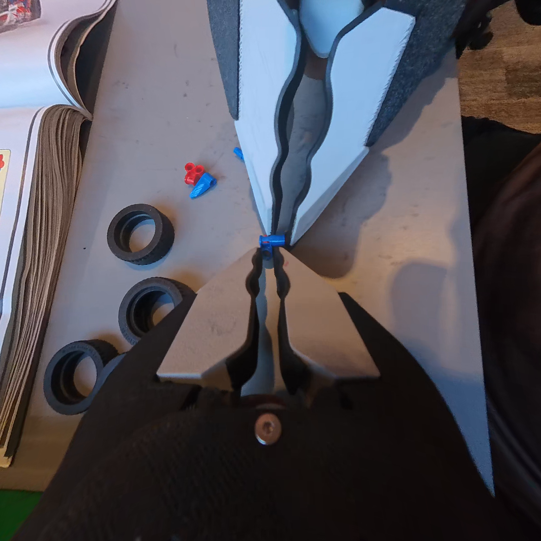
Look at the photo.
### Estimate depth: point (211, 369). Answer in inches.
Approx. 2.6 inches.

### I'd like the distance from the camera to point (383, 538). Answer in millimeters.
Approx. 37 millimeters.

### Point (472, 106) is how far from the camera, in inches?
Approx. 34.8 inches.

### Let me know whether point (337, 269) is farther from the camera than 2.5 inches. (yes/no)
Yes.

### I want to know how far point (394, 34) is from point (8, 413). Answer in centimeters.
Approx. 28.2 centimeters.

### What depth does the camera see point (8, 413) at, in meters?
Approx. 0.144 meters.

